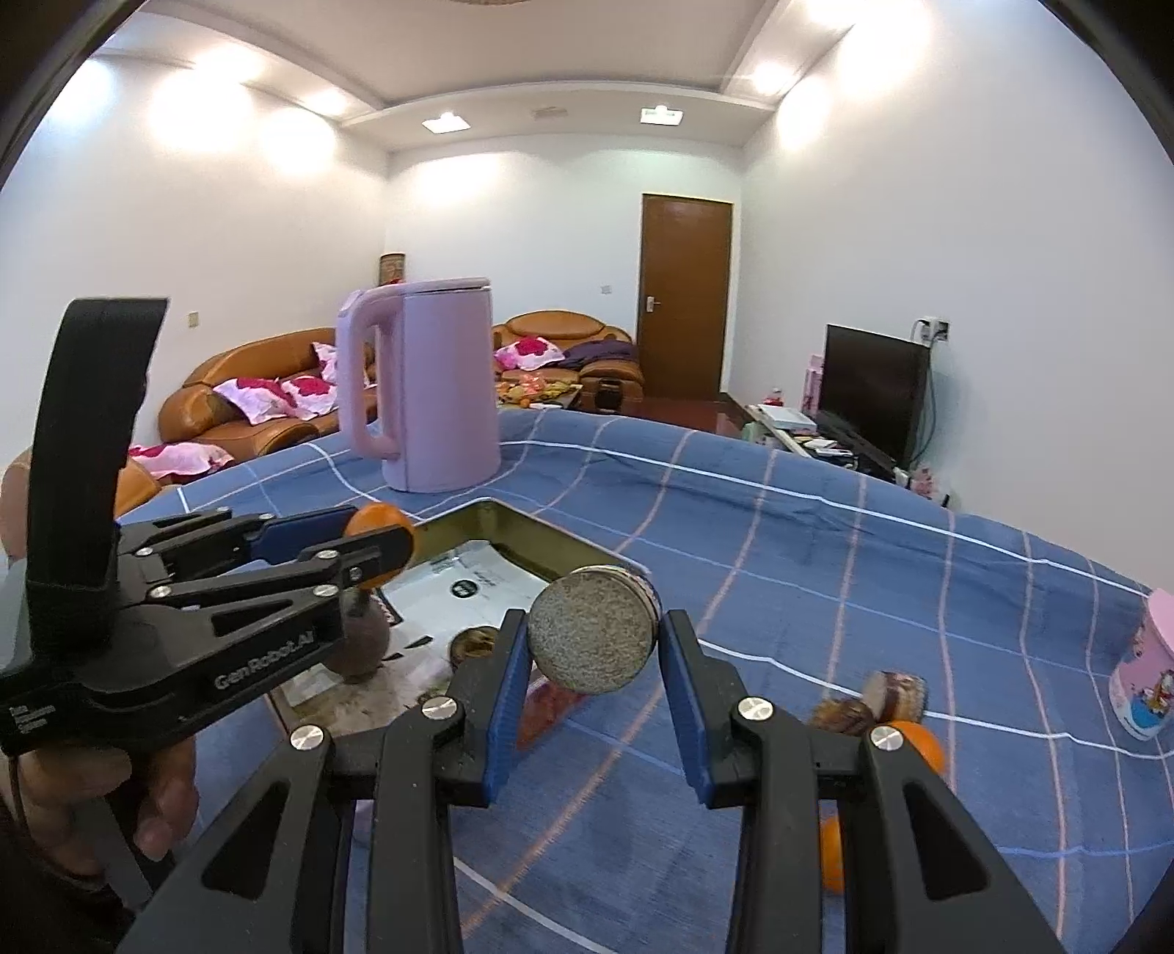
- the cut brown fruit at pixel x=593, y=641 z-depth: 4.3 inches
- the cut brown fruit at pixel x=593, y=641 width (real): 1.3 inches
